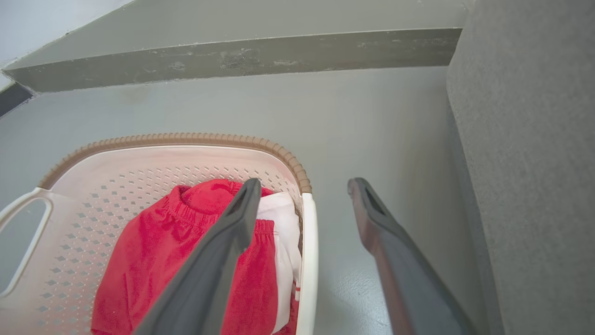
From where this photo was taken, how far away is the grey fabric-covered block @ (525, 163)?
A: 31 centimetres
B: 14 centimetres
B
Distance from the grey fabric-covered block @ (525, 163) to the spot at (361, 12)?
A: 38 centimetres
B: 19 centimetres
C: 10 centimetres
A
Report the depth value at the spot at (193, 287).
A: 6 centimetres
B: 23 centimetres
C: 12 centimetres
A
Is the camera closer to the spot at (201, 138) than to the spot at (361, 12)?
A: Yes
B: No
A
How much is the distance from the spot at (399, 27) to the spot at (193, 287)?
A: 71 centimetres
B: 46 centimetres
B
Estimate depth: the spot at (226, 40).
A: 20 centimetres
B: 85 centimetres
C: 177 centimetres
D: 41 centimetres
D
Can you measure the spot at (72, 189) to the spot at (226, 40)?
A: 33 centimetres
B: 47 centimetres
A
